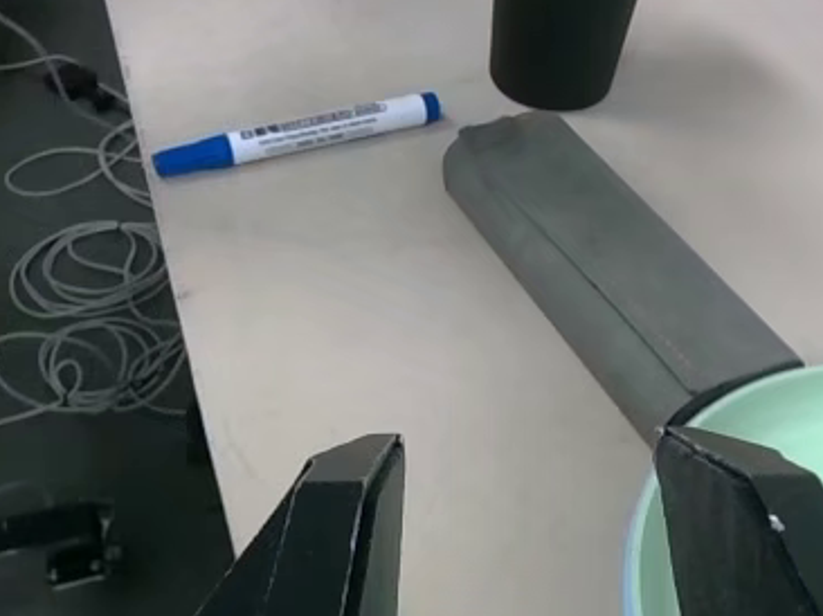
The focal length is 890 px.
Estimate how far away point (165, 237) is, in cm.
30.1
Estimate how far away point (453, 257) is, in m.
0.308
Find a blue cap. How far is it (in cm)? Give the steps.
Location: (201, 156)
Opposite edges: (153, 162), (230, 149)
Apparent span = sqrt((230 - 153)**2 + (162 - 149)**2) = 78 px
Physical span ~ 2.8 cm
Depth = focal length * physical span / apparent span = 890 * 2.8 / 78 = 31.9 cm
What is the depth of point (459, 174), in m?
0.314
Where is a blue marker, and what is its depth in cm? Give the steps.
Location: (270, 140)
Opposite edges: (154, 166), (439, 103)
Apparent span = sqrt((439 - 154)**2 + (166 - 103)**2) = 292 px
Physical span ~ 11.2 cm
Depth = focal length * physical span / apparent span = 890 * 11.2 / 292 = 34.1 cm
